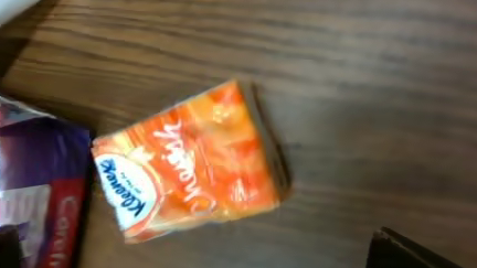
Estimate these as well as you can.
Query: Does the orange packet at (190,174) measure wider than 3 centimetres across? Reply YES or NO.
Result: YES
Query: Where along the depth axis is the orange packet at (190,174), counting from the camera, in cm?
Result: 14.4 centimetres
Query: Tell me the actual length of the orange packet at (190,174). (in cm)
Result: 8.0 centimetres
